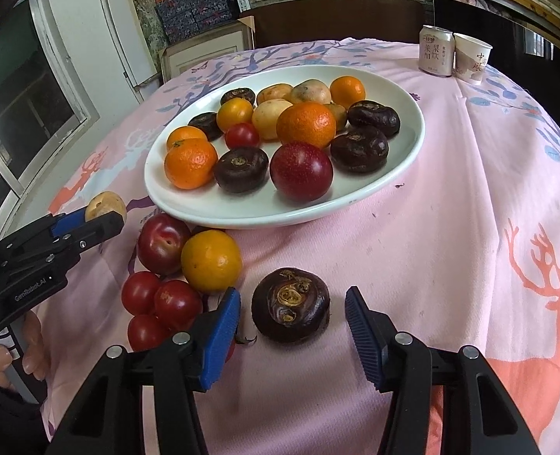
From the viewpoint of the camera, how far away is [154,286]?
0.132m

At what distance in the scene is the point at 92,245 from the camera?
0.131 m

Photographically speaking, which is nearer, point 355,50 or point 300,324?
point 300,324

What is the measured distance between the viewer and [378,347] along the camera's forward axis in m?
0.069

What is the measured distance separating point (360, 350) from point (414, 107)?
19.0 centimetres

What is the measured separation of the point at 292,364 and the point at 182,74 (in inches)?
29.69

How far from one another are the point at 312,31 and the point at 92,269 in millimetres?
1231

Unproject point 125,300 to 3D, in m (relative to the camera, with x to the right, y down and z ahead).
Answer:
(-0.101, 0.046, 0.126)

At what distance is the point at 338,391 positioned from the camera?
3.60 inches

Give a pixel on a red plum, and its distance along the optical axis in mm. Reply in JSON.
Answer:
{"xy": [162, 243], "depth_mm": 137}

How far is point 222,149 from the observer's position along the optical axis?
222 millimetres

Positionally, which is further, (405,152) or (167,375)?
(405,152)

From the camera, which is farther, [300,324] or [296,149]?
[296,149]

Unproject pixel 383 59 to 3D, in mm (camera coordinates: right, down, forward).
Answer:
(190, -321, 340)

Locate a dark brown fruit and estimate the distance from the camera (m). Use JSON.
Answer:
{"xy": [291, 305], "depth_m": 0.108}

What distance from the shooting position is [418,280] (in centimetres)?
11.7

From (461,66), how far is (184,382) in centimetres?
50.0

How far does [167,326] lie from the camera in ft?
0.377

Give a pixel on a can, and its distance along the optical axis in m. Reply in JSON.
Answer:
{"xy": [435, 50], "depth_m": 0.248}

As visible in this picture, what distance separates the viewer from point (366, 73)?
0.218 m

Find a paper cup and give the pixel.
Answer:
[472,58]
